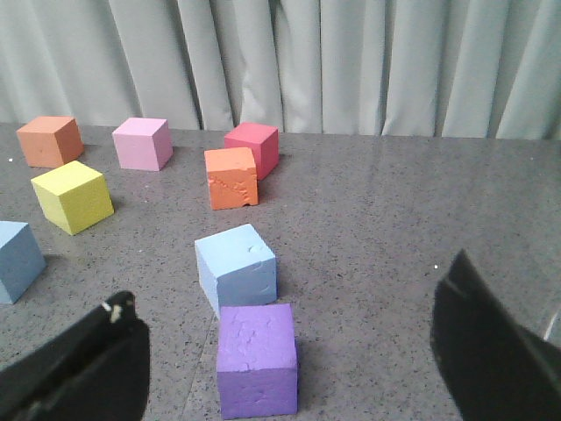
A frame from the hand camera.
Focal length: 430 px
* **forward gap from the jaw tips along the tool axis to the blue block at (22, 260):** 30.2 centimetres
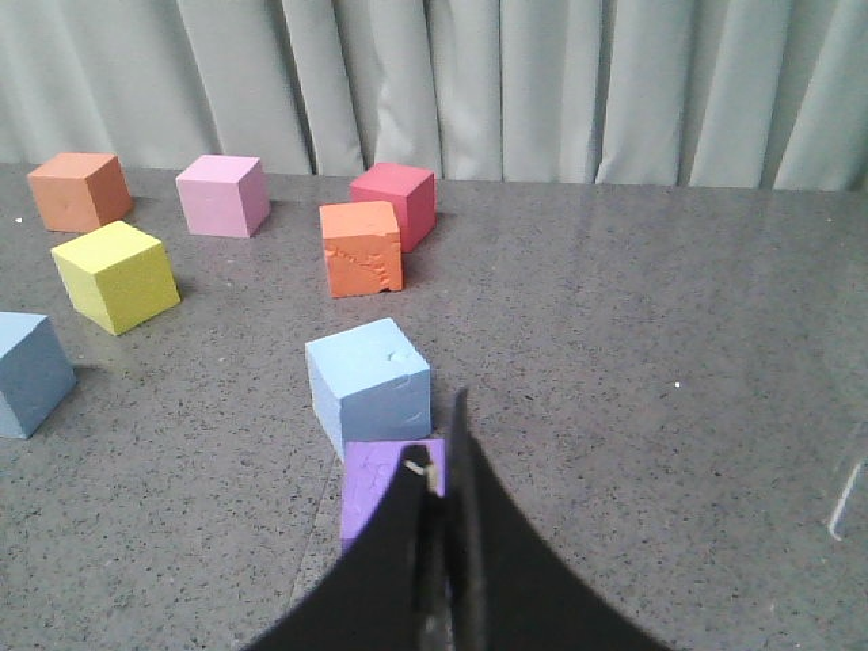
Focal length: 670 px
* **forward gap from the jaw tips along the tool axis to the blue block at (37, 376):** 30.8 centimetres
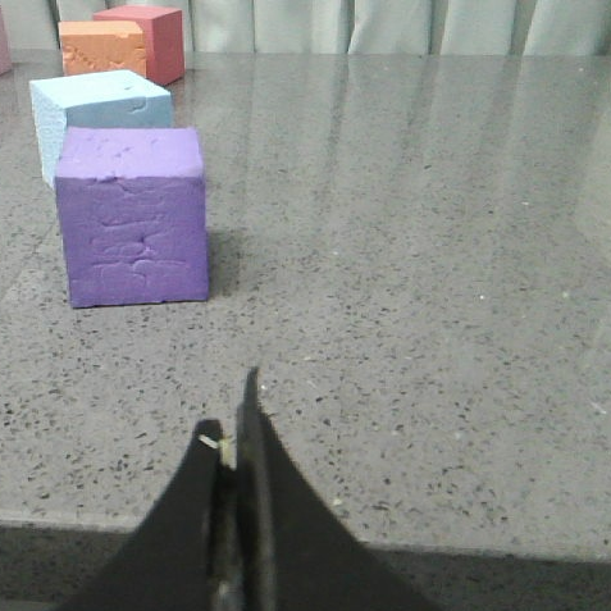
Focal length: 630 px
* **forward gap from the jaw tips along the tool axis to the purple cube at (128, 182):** 14.5 centimetres
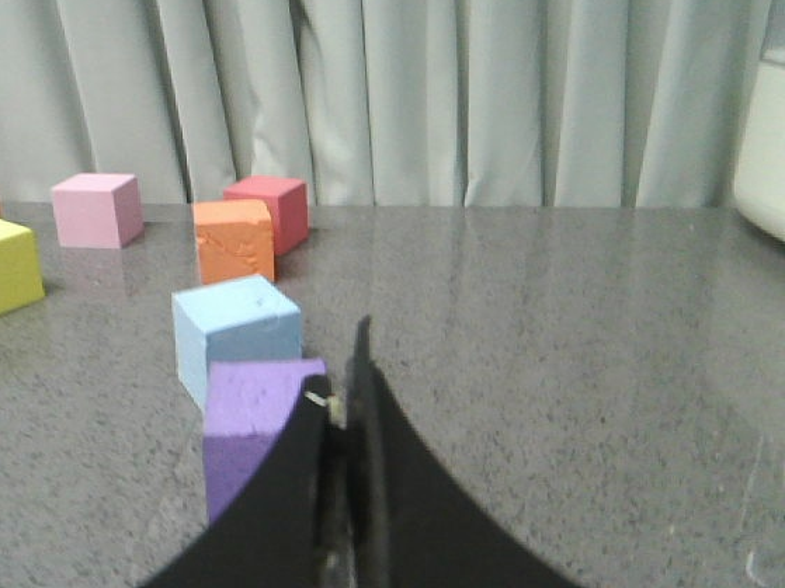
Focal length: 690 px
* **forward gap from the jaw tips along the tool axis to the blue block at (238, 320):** 25.8 centimetres
